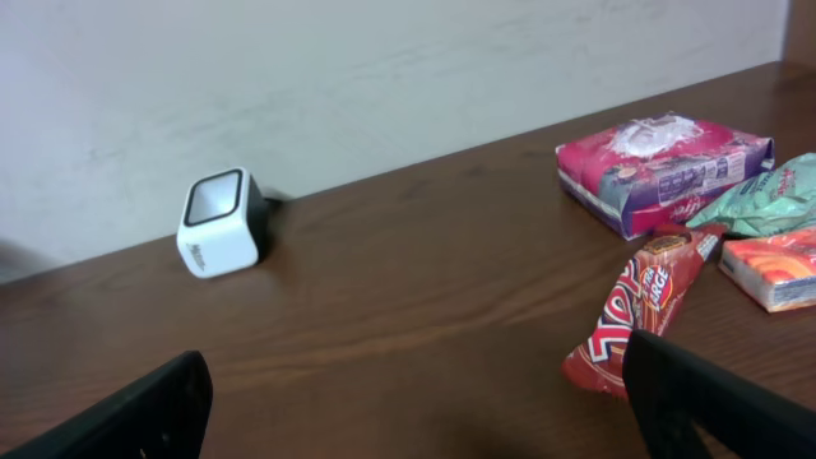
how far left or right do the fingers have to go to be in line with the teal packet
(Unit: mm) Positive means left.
-253

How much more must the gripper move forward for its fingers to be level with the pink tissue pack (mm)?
255

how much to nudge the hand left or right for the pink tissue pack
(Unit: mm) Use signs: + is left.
-195

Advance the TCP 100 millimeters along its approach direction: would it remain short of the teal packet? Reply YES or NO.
YES

